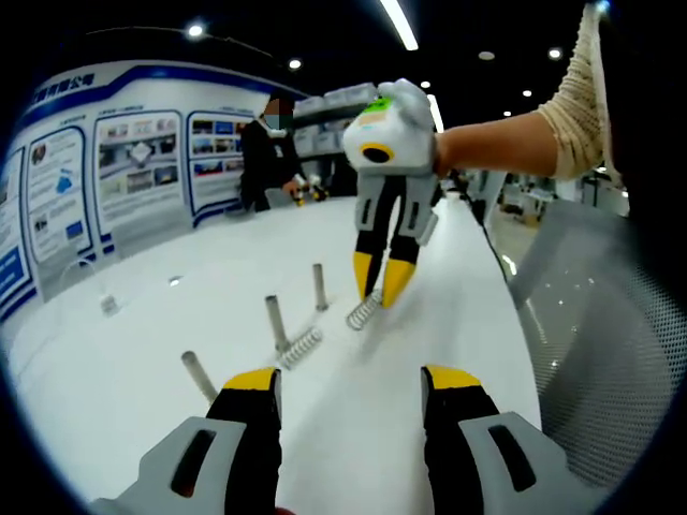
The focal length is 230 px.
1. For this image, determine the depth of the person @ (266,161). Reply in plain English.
The camera sees the person @ (266,161) at a depth of 1.30m.
